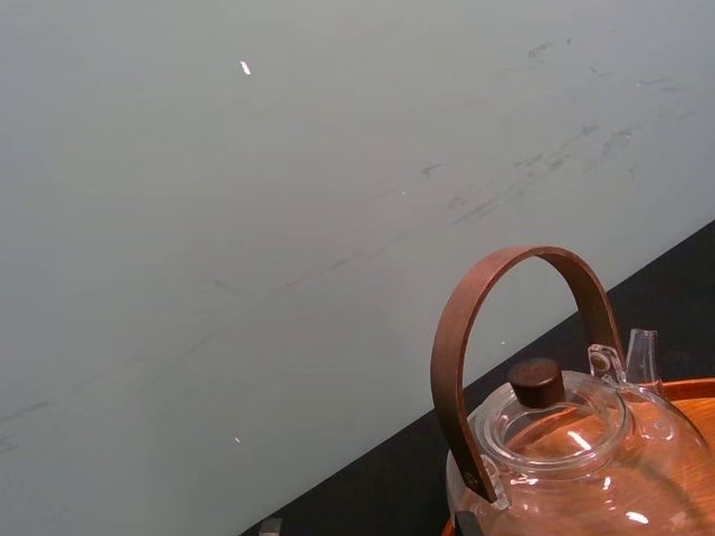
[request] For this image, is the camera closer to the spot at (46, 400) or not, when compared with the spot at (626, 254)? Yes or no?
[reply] Yes
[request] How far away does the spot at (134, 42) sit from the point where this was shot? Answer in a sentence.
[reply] It's about 33.5 centimeters away.
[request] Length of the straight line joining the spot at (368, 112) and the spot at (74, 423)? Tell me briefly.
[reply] Around 35.8 centimeters, point to point.
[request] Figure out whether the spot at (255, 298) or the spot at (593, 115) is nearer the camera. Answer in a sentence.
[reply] The spot at (255, 298) sits closer.
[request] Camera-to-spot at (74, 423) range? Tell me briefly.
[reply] Around 35.8 centimeters.
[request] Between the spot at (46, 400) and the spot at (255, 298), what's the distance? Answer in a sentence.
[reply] It comes to 18.2 centimeters.
